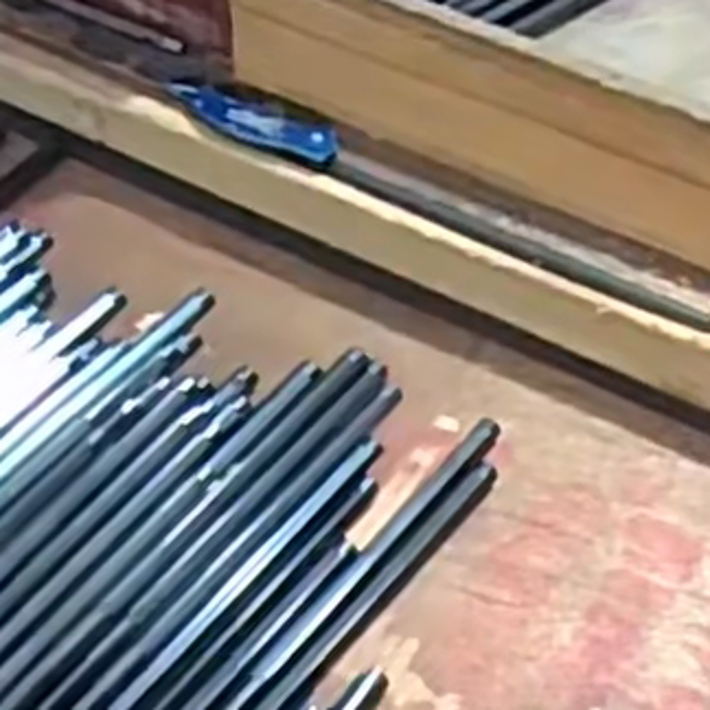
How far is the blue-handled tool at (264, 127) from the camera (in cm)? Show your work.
Opposite edges: (169, 92), (339, 151)
Actual size across the line of sight ~ 8.7 cm
Apparent size = sqrt((339 - 169)**2 + (151 - 92)**2) = 180 px
Focal length ~ 1350 px
Distance from the camera = focal length * actual size / apparent size = 1350 * 8.7 / 180 = 65.2 cm
